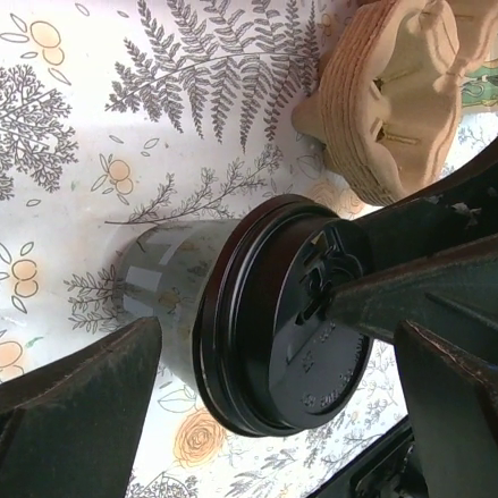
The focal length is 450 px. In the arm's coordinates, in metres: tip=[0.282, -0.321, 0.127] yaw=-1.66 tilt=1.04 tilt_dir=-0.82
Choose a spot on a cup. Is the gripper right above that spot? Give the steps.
Cup: pixel (160, 272)
Going straight down, the gripper lands at: (277, 330)
Error right in the picture ≈ -0.002 m
Error up in the picture ≈ 0.012 m
Picture right, in the arm's axes = (cos(yaw), sin(yaw)) = (cos(-1.66), sin(-1.66)) = (-0.089, -0.996)
Picture up, in the arm's axes = (-sin(yaw), cos(yaw)) = (0.996, -0.089)
Move = error right · picture right + error up · picture up = -0.002 · (-0.089, -0.996) + 0.012 · (0.996, -0.089) = (0.012, 0.001) m
Goal = tip + move = (0.282, -0.321) + (0.012, 0.001) = (0.294, -0.320) m
Distance to move = √(0.012² + 0.001²) = 0.012 m
Lined up (within 0.02 m)? 0.012 < 0.02, so yes
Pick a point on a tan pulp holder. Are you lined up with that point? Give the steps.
Tan pulp holder: pixel (393, 96)
Going straight down, the gripper lands at: (277, 330)
Error right in the picture ≈ 0.181 m
Error up in the picture ≈ 0.111 m
Picture right, in the arm's axes = (cos(yaw), sin(yaw)) = (cos(-1.66), sin(-1.66)) = (-0.089, -0.996)
Picture up, in the arm's axes = (-sin(yaw), cos(yaw)) = (0.996, -0.089)
Move = error right · picture right + error up · picture up = 0.181 · (-0.089, -0.996) + 0.111 · (0.996, -0.089) = (0.094, -0.190) m
Goal = tip + move = (0.282, -0.321) + (0.094, -0.190) = (0.376, -0.511) m
Distance to move = √(0.094² + (-0.190)²) = 0.212 m
Lined up (within 0.02 m)? 0.212 ≥ 0.02, so no
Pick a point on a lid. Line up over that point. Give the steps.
Lid: pixel (279, 363)
Going straight down, the gripper lands at: (277, 330)
Error right in the picture ≈ -0.002 m
Error up in the picture ≈ -0.010 m
Picture right, in the arm's axes = (cos(yaw), sin(yaw)) = (cos(-1.66), sin(-1.66)) = (-0.089, -0.996)
Picture up, in the arm's axes = (-sin(yaw), cos(yaw)) = (0.996, -0.089)
Move = error right · picture right + error up · picture up = -0.002 · (-0.089, -0.996) + (-0.010) · (0.996, -0.089) = (-0.010, 0.003) m
Goal = tip + move = (0.282, -0.321) + (-0.010, 0.003) = (0.272, -0.318) m
Distance to move = √((-0.010)² + 0.003²) = 0.010 m
Already lined up (within 0.02 m)? 0.010 < 0.02, so yes
